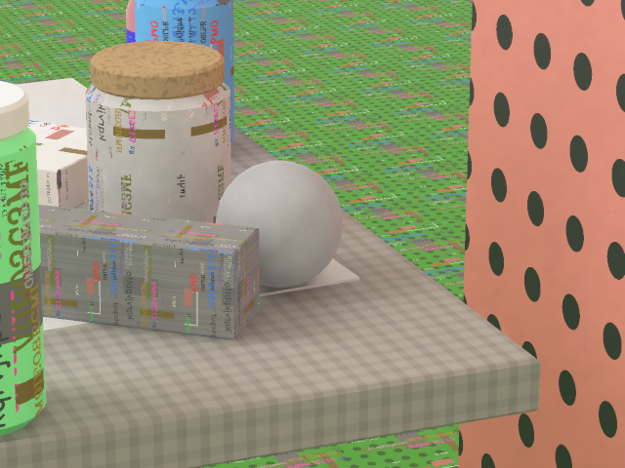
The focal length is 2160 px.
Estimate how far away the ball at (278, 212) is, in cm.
112.3
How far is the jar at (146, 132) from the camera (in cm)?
119.3
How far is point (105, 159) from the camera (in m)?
1.183
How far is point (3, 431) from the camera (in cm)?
96.1
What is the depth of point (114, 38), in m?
4.634
